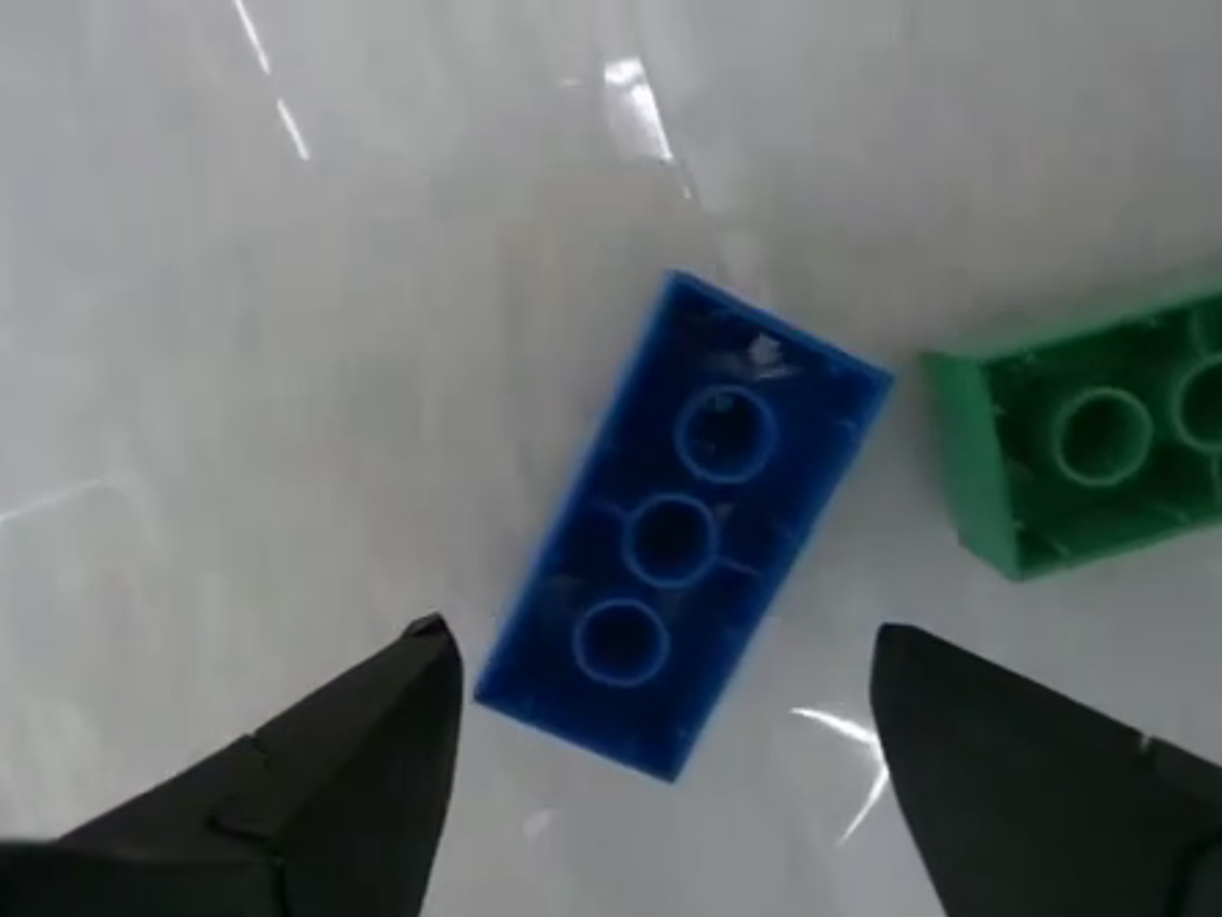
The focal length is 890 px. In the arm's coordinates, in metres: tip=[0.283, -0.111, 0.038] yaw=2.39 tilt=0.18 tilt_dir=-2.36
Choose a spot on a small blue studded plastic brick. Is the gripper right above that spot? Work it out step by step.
Small blue studded plastic brick: pixel (681, 524)
Spot straight below the gripper: (665, 629)
Error right in the picture ≈ 0.002 m
Error up in the picture ≈ 0.014 m
Picture right, in the arm's axes = (cos(yaw), sin(yaw)) = (cos(2.39), sin(2.39)) = (-0.731, 0.683)
Picture up, in the arm's axes = (-sin(yaw), cos(yaw)) = (-0.683, -0.731)
Move = error right × picture right + error up × picture up = 0.002 × (-0.731, 0.683) + 0.014 × (-0.683, -0.731) = (-0.011, -0.009) m
Target = tip + move = (0.283, -0.111) + (-0.011, -0.009) = (0.272, -0.120) m
Length of the move = √((-0.011)² + (-0.009)²) = 0.014 m
Lined up (within 0.02 m)? 0.014 < 0.02, so yes
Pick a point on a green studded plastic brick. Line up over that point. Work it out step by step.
Green studded plastic brick: pixel (1190, 400)
Spot straight below the gripper: (665, 629)
Error right in the picture ≈ 0.069 m
Error up in the picture ≈ 0.030 m
Picture right, in the arm's axes = (cos(yaw), sin(yaw)) = (cos(2.39), sin(2.39)) = (-0.731, 0.683)
Picture up, in the arm's axes = (-sin(yaw), cos(yaw)) = (-0.683, -0.731)
Move = error right × picture right + error up × picture up = 0.069 × (-0.731, 0.683) + 0.030 × (-0.683, -0.731) = (-0.071, 0.025) m
Target = tip + move = (0.283, -0.111) + (-0.071, 0.025) = (0.212, -0.086) m
Length of the move = √((-0.071)² + 0.025²) = 0.075 m
Lined up already (within 0.02 m)? 0.075 ≥ 0.02, so no
